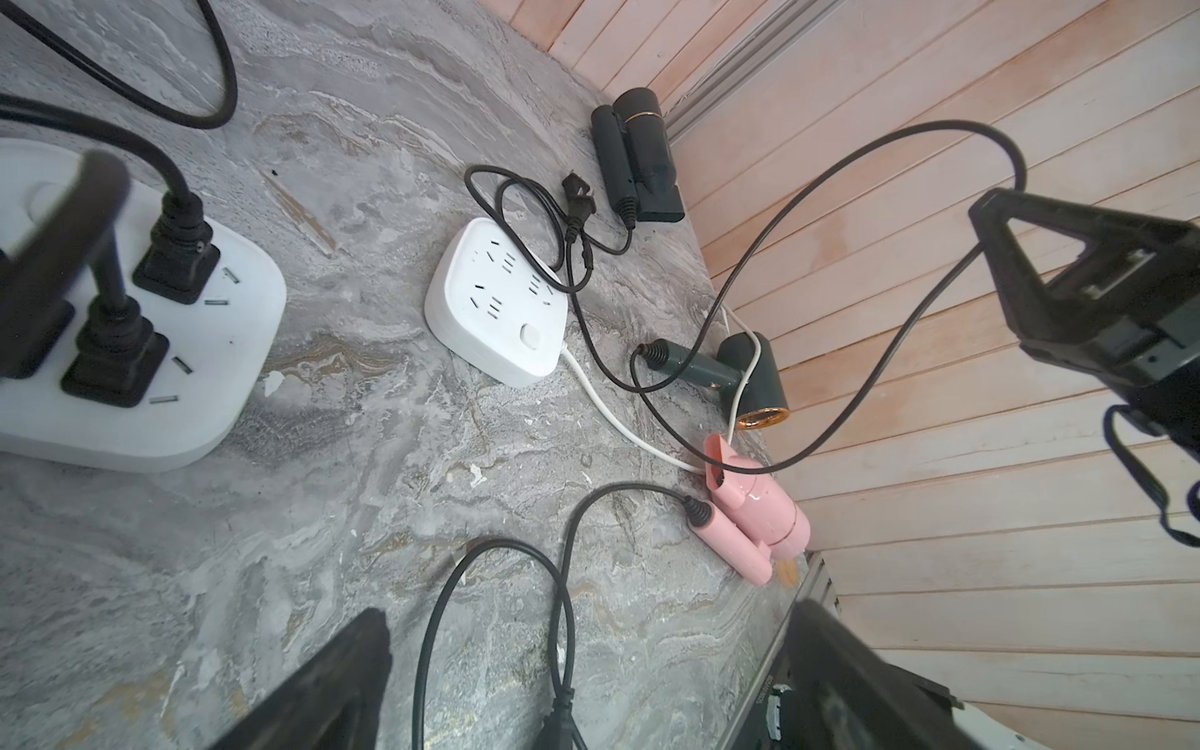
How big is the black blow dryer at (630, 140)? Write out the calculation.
Actual size ≈ 15.7 cm
Endpoints: (620, 96), (650, 221)
Size in pixels = √((650 − 620)² + (221 − 96)²) = 129 px
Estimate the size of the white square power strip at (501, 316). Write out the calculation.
Actual size ≈ 10.0 cm
Endpoints: (443, 256), (553, 369)
Size in pixels = √((553 − 443)² + (369 − 256)²) = 158 px
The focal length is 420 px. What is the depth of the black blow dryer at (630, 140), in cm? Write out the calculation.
Depth = focal length × actual size / size in pixels = 420 × 15.7 / 129 = 51.1 cm
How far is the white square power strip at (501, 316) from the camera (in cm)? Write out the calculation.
Depth = focal length × actual size / size in pixels = 420 × 10.0 / 158 = 26.6 cm
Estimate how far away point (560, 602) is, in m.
0.28
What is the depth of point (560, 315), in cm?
32.3
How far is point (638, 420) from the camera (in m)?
0.41
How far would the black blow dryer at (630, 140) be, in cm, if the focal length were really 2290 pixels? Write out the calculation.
Depth = focal length × actual size / size in pixels = 2290 × 15.7 / 129 = 278.7 cm
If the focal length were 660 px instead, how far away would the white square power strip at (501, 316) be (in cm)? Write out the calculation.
Depth = focal length × actual size / size in pixels = 660 × 10.0 / 158 = 41.8 cm
